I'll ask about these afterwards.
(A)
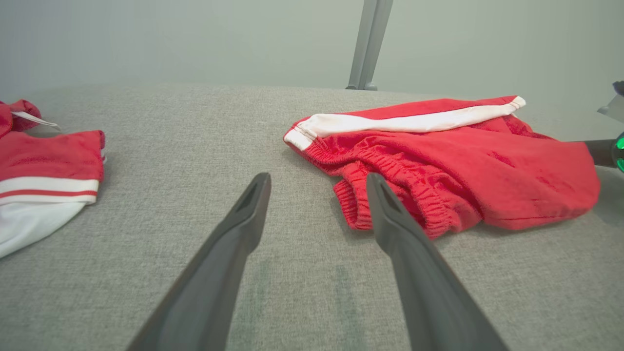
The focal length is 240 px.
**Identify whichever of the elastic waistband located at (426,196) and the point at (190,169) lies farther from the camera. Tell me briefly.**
I'd go with the point at (190,169).

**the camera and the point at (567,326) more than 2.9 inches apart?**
yes

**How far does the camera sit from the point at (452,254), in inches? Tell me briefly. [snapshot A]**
Somewhere near 6.3 inches.

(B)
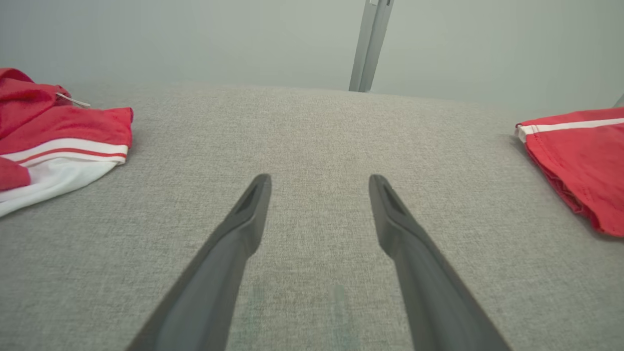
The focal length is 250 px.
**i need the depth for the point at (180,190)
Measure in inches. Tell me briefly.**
That's 7.5 inches.

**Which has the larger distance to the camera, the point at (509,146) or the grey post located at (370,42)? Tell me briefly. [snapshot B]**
I'd go with the grey post located at (370,42).

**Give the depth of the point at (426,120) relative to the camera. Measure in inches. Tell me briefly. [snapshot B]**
I'd say 12.6 inches.

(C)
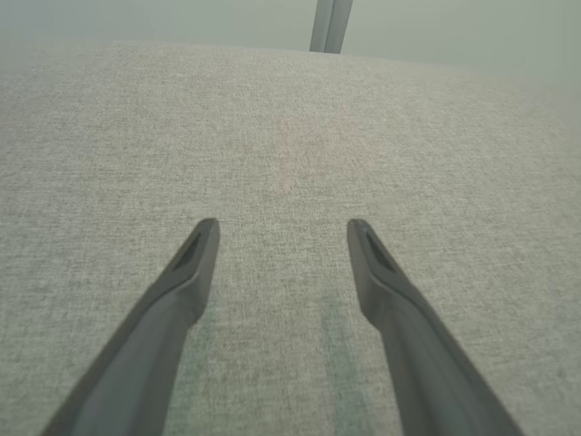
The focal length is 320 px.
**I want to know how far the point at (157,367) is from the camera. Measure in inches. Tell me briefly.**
It's roughly 2.6 inches from the lens.

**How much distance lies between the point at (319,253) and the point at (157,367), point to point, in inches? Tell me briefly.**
I get 3.4 inches.

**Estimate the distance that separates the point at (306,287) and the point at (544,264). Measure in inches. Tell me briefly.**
4.7 inches

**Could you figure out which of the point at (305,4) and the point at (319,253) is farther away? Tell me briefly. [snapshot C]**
The point at (305,4) is more distant.

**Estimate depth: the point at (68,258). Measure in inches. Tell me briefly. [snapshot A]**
Roughly 5.4 inches.

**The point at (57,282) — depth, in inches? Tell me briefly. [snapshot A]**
5.0 inches or so.

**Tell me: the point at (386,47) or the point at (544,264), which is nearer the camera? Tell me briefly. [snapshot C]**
That's the point at (544,264).

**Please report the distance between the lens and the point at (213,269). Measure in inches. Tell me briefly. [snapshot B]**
It's roughly 2.6 inches from the lens.

